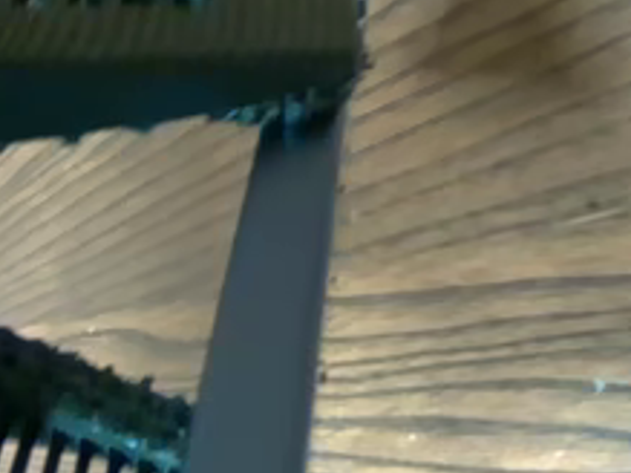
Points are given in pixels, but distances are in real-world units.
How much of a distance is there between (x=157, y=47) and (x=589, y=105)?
0.437 feet

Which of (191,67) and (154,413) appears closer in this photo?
(191,67)

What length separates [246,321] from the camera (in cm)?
7.3

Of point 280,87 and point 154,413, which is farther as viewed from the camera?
point 154,413

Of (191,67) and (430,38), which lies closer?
(191,67)

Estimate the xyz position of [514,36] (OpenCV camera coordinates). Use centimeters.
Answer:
(4.5, -4.5, 20.5)

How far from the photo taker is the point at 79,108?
0.080 meters

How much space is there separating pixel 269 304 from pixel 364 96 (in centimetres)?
16.9

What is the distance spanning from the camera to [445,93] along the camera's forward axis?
8.64 inches

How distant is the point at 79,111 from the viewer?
80 millimetres

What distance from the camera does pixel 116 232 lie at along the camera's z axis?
0.324m

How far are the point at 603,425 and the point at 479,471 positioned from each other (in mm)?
36

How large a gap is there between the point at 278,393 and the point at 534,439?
6.21 inches

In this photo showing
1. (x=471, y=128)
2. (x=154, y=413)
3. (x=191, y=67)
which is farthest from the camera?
(x=471, y=128)

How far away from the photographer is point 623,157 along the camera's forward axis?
0.190m

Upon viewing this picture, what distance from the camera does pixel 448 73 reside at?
21.8 cm

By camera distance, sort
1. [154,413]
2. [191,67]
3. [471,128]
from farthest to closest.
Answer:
1. [471,128]
2. [154,413]
3. [191,67]

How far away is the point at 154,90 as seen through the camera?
8.2 centimetres

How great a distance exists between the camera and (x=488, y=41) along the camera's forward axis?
8.24 inches

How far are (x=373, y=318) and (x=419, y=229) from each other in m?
0.029

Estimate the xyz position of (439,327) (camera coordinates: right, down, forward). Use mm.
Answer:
(30, 21, 228)

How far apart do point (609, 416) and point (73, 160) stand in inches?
8.49

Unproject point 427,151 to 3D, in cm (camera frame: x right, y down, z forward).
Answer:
(2.7, -2.1, 22.5)
